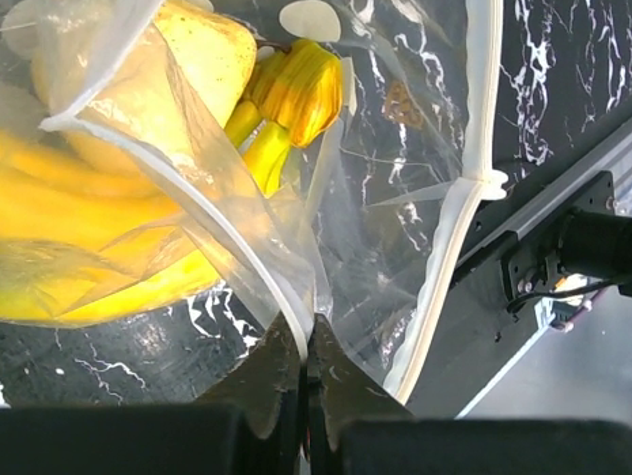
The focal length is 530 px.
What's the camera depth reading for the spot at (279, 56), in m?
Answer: Roughly 0.252 m from the viewpoint.
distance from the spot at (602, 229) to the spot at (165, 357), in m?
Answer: Estimated: 0.407 m.
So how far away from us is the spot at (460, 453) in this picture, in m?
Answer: Approximately 0.033 m.
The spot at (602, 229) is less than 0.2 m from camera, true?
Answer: No
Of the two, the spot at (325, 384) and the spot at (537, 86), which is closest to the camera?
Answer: The spot at (325, 384) is in front.
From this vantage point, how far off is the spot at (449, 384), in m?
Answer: The camera is 0.461 m from the spot at (449, 384).
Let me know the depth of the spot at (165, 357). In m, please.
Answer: Close to 0.298 m.
